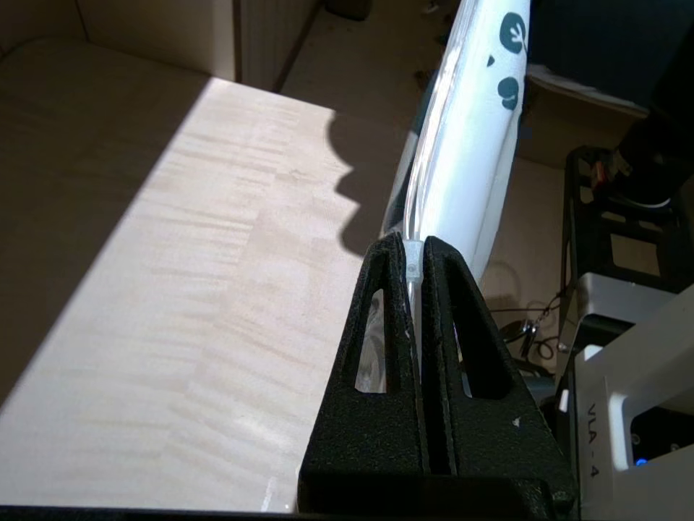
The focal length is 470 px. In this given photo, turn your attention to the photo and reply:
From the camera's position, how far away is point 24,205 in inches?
12.17

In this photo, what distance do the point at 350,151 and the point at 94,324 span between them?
8.80 inches

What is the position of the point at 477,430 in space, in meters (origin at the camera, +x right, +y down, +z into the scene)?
(0.022, 0.028, 0.076)

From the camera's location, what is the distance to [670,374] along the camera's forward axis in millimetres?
331

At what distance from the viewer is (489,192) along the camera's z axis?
145mm

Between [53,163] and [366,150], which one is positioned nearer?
[53,163]

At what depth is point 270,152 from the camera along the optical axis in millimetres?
370

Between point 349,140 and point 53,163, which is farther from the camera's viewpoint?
point 349,140

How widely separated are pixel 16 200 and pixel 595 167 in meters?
0.609

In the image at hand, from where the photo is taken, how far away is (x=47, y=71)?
14.89 inches

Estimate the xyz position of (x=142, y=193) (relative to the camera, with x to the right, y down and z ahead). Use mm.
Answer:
(-140, -46, 329)

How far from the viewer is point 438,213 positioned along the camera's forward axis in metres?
0.135

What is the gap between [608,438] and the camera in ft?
1.216

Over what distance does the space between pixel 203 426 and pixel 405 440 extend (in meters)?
0.204

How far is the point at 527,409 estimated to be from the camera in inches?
3.13

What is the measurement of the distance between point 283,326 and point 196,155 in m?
0.155

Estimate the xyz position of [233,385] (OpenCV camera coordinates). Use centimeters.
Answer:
(-6.3, 7.0, 26.5)

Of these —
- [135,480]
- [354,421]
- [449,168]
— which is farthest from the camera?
[135,480]

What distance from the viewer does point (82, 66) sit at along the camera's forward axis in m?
0.389

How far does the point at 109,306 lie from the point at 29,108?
0.608ft

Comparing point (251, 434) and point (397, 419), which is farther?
point (251, 434)

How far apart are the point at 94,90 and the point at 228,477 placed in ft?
1.024

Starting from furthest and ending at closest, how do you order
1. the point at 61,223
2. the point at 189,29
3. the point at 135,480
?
the point at 189,29, the point at 61,223, the point at 135,480
